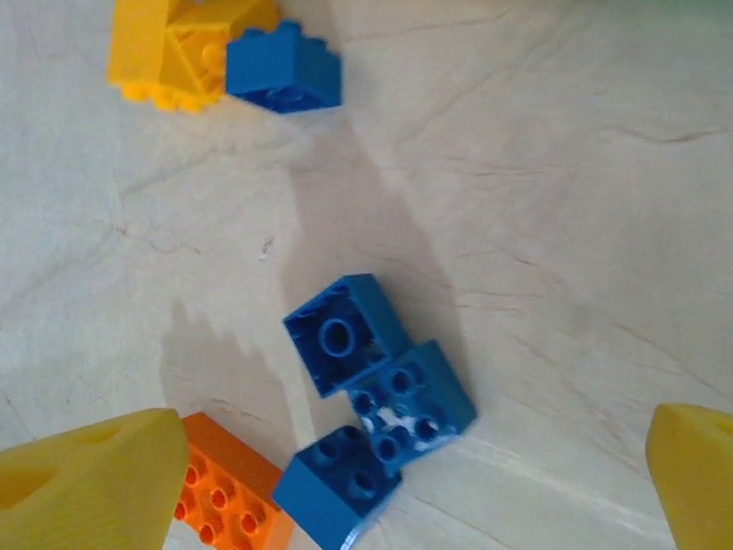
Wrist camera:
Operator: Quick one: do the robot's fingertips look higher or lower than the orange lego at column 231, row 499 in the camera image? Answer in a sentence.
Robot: In the camera image, the robot's fingertips appear higher than the orange lego at column 231, row 499.
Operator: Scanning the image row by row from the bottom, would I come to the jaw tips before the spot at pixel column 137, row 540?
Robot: No.
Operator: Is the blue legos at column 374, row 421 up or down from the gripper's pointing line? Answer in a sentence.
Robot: Shift down.
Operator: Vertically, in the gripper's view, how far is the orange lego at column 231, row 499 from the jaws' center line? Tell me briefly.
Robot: Around 101 millimeters down, I think.
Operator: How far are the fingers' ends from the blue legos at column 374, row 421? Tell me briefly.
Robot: Close to 80 millimeters.
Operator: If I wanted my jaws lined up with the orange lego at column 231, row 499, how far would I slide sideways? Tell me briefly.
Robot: 69 millimeters left, approximately.
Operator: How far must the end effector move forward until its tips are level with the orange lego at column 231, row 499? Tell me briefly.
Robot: Around 62 millimeters forward.
